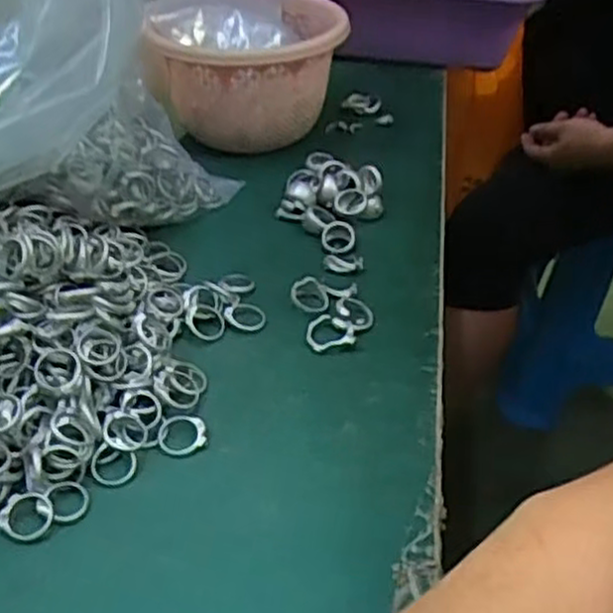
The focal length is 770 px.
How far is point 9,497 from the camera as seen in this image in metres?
0.316

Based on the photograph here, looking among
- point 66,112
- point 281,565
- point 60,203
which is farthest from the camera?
point 60,203

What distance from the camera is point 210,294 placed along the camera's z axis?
42.2cm

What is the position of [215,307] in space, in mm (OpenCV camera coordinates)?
(-50, 1, 421)

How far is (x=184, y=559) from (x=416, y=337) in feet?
0.578

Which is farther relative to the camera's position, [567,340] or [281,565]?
[567,340]

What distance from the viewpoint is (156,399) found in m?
0.358

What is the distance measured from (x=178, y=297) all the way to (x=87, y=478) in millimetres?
120

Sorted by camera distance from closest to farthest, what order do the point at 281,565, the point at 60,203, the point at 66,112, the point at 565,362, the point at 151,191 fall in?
the point at 281,565
the point at 66,112
the point at 60,203
the point at 151,191
the point at 565,362

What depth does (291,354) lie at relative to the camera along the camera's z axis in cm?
40.3

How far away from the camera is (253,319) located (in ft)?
1.391

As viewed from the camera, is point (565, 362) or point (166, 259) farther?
point (565, 362)

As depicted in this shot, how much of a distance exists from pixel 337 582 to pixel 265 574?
2.9 centimetres

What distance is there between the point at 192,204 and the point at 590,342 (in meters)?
0.970

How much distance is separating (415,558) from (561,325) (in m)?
1.072

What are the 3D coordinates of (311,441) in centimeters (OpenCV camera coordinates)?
(0.3, 6.3, 35.4)

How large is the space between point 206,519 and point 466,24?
0.489 metres

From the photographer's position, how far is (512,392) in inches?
48.61

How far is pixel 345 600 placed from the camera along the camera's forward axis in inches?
11.42

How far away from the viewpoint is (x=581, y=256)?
1174mm

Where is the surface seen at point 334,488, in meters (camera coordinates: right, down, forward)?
(0.012, 0.079, 0.332)

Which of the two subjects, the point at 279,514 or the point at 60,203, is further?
the point at 60,203

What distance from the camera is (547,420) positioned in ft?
4.230
